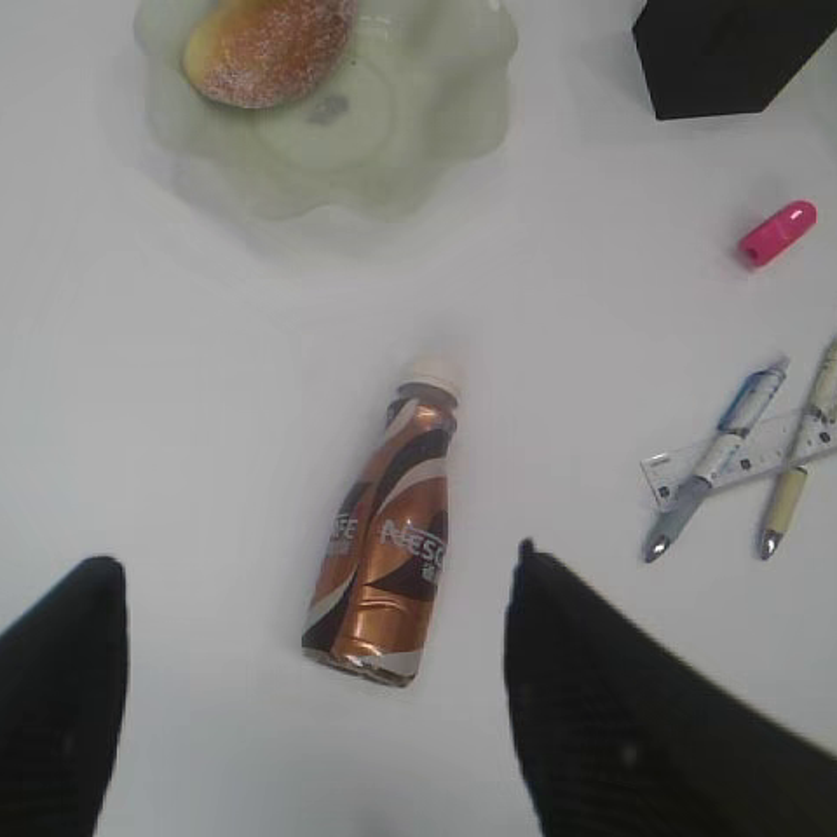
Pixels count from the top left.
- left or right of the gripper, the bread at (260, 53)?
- left
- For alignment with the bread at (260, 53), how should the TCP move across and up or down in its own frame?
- 0.029 metres left; 0.076 metres up
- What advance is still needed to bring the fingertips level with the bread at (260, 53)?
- around 0.419 metres
